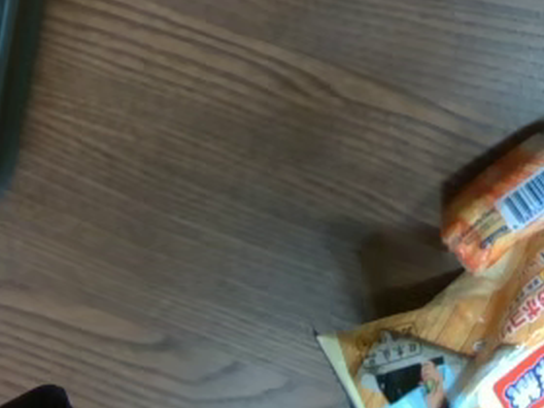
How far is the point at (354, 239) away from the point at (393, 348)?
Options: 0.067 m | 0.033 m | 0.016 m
0.067 m

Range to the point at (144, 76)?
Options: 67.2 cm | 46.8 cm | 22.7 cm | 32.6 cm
32.6 cm

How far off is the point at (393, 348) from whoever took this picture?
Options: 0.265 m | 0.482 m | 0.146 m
0.265 m

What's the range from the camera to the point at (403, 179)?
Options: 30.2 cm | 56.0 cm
30.2 cm

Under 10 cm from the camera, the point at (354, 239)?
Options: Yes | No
No

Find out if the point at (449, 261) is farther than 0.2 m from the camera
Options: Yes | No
Yes

